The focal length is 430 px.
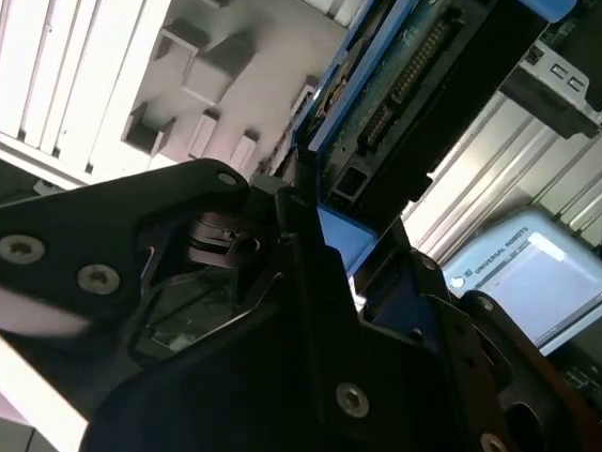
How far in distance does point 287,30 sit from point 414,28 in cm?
32.3

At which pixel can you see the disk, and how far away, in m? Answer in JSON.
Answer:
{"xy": [422, 81], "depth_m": 0.111}

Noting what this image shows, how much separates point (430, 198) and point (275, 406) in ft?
1.544

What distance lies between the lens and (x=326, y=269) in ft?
0.304

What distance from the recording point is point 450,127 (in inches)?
4.47

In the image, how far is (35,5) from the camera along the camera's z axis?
1.353 ft

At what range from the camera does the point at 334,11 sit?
0.400 m

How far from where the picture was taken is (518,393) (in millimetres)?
102

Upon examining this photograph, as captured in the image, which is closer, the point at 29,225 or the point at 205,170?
the point at 29,225

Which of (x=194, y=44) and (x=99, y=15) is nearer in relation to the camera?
(x=194, y=44)

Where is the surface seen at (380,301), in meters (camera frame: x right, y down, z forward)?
(0.024, 0.023, 0.128)

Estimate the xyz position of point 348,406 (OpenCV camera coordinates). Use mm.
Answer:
(7, 28, 66)

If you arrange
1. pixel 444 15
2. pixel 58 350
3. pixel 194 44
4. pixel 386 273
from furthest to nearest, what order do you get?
pixel 194 44, pixel 386 273, pixel 444 15, pixel 58 350

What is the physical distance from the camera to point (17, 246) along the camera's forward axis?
0.229 feet

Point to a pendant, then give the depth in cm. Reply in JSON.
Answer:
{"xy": [540, 273], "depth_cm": 51.6}

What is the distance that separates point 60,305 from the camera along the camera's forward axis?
0.212ft

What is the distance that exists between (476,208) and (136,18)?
43.0 centimetres

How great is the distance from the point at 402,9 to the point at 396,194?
55mm

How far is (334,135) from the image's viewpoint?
14.6 cm

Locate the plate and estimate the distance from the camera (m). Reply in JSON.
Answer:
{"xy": [220, 59], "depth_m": 0.317}
